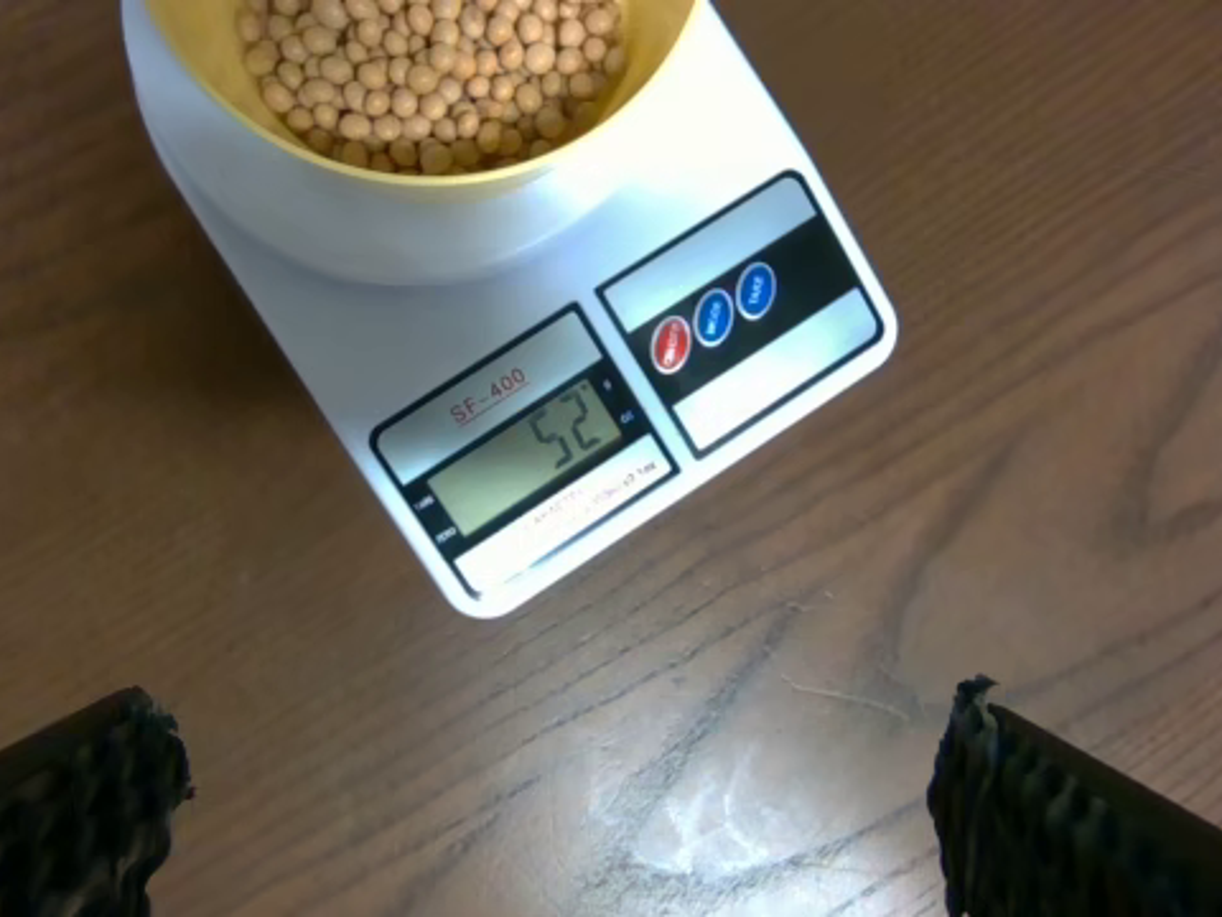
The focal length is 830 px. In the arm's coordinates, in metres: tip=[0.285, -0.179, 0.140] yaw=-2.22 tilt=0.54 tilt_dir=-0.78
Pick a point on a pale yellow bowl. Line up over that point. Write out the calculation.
Pale yellow bowl: pixel (650, 47)
Spot straight below the gripper: (521, 614)
Gap right in the picture ~ 0.024 m
Gap up in the picture ~ 0.130 m
Picture right, in the arm's axes = (cos(yaw), sin(yaw)) = (cos(-2.22), sin(-2.22)) = (-0.605, -0.797)
Picture up, in the arm's axes = (-sin(yaw), cos(yaw)) = (0.797, -0.605)
Move = gap right * picture right + gap up * picture up = 0.024 * (-0.605, -0.797) + 0.130 * (0.797, -0.605) = (0.089, -0.098) m
Target = tip + move = (0.285, -0.179) + (0.089, -0.098) = (0.374, -0.277) m
Length of the move = sqrt(0.089**2 + (-0.098)**2) = 0.132 m
Lined up already (within 0.02 m)? 0.132 >= 0.02, so no
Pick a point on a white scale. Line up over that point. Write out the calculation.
White scale: pixel (543, 396)
Spot straight below the gripper: (521, 614)
Gap right in the picture ~ 0.005 m
Gap up in the picture ~ 0.061 m
Picture right, in the arm's axes = (cos(yaw), sin(yaw)) = (cos(-2.22), sin(-2.22)) = (-0.605, -0.797)
Picture up, in the arm's axes = (-sin(yaw), cos(yaw)) = (0.797, -0.605)
Move = gap right * picture right + gap up * picture up = 0.005 * (-0.605, -0.797) + 0.061 * (0.797, -0.605) = (0.046, -0.041) m
Target = tip + move = (0.285, -0.179) + (0.046, -0.041) = (0.331, -0.220) m
Length of the move = sqrt(0.046**2 + (-0.041)**2) = 0.062 m
Lined up already (within 0.02 m)? 0.062 >= 0.02, so no
